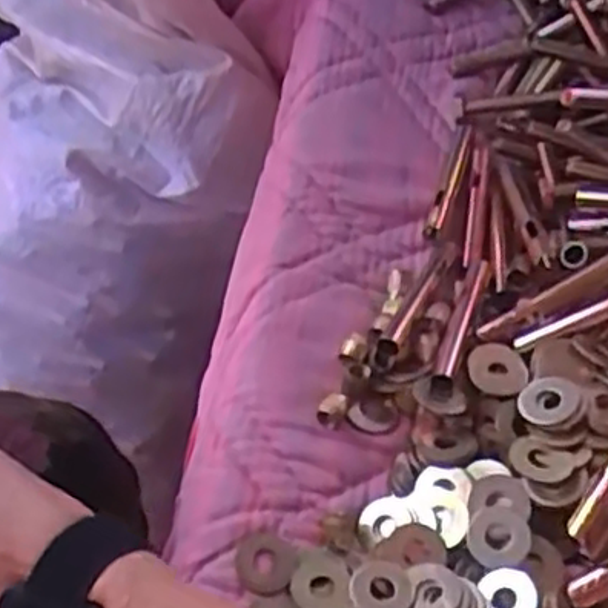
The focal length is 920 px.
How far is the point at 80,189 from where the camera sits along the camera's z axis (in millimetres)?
697

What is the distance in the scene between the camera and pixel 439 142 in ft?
1.778

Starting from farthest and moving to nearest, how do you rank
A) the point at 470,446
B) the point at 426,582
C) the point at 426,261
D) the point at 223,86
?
the point at 223,86 > the point at 426,261 > the point at 470,446 > the point at 426,582

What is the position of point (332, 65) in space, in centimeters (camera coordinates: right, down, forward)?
(1.6, -13.8, 53.8)

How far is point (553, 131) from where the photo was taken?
0.503 m

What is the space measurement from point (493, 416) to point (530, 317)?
0.192ft

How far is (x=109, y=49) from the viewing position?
2.187ft

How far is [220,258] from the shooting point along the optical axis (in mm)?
715

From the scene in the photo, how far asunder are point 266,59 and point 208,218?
0.411ft

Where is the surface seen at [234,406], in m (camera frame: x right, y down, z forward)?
(-0.032, 0.046, 0.417)

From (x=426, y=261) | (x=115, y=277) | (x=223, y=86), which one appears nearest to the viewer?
(x=426, y=261)

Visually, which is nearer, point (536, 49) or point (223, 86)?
point (536, 49)

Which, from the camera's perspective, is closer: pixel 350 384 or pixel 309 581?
pixel 309 581

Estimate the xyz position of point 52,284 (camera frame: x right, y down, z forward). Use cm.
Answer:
(-19.8, -1.5, 72.0)

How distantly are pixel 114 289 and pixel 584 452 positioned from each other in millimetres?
434

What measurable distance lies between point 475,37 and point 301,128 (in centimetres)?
15.2

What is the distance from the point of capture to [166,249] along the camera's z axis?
2.350ft

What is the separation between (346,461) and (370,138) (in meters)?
0.195

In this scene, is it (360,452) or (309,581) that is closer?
(309,581)

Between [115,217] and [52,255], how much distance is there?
6.4cm

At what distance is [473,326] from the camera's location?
1.474 ft

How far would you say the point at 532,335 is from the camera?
0.431 m

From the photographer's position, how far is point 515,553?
37.6 centimetres
